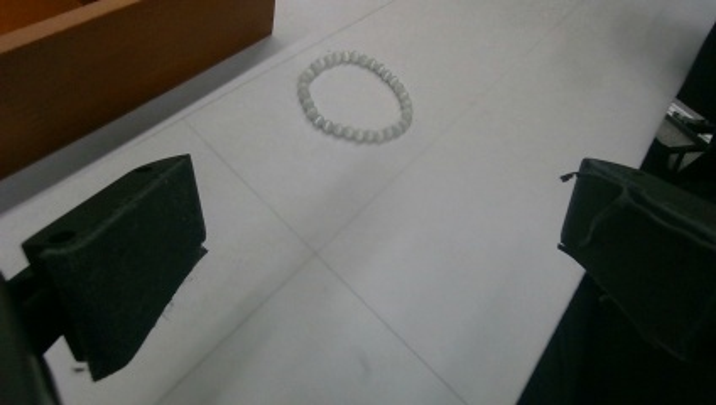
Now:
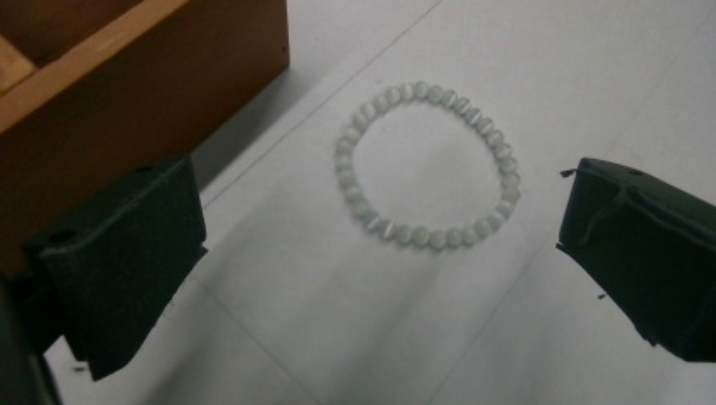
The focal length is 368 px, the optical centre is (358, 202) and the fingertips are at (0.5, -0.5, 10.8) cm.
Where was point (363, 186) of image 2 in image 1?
[314, 100]
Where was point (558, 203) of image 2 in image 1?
[435, 129]
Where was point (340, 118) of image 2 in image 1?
[302, 65]
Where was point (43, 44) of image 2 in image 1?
out of view
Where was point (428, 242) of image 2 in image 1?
[352, 135]
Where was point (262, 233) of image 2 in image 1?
[246, 120]
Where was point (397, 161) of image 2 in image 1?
[337, 92]
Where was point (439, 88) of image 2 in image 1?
[366, 56]
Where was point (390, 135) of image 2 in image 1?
[334, 79]
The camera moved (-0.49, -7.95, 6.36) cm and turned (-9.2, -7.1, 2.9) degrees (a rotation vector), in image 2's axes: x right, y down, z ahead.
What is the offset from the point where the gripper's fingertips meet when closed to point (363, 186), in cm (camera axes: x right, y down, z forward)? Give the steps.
Match in image 1: (314, 100)
Lens distortion: small
Without the rotation = (314, 100) rotated by (9.2, 7.1, -2.9) degrees = (352, 35)
Shift in y = 35 − 186 = -151 px
Pixels from centre = 35 − 202 = -167 px
Depth = (focal length × move down − pixels from centre × move ahead) / shift = (368 × (-7.95) − (-167) × 6.36) / (-151) = (-2925.6 − (-1062.12)) / (-151) = -1863.48 / (-151) = 12.3 cm
Right of the camera = (x − centre x) × depth / focal length = (363 − 358) × 12.3 / 368 = 0.2 cm
Down from the camera = (y − centre y) × depth / focal length = (186 − 202) × 12.3 / 368 = -0.5 cm
Offset = (right, down, depth) − fingertips = (0.2, -0.5, 12.3) − (0.5, -0.5, 10.8) = (-0.3, 0.0, 1.5) cm
Between the fingers? no
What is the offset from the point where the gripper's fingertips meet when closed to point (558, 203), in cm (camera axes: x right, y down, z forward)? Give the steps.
Match in image 1: (435, 129)
Lens distortion: small
Without the rotation = (435, 129) rotated by (9.2, 7.1, -2.9) degrees = (484, 56)
Shift in y = 56 − 203 = -147 px
Pixels from centre = 56 − 202 = -146 px
Depth = (focal length × move down − pixels from centre × move ahead) / shift = (368 × (-7.95) − (-146) × 6.36) / (-147) = (-2925.6 − (-928.56)) / (-147) = -1997.04 / (-147) = 13.6 cm
Right of the camera = (x − centre x) × depth / focal length = (558 − 358) × 13.6 / 368 = 7.4 cm
Down from the camera = (y − centre y) × depth / focal length = (203 − 202) × 13.6 / 368 = 0.0 cm
Offset = (right, down, depth) − fingertips = (7.4, 0.0, 13.6) − (0.5, -0.5, 10.8) = (6.9, 0.5, 2.8) cm
Between the fingers? no
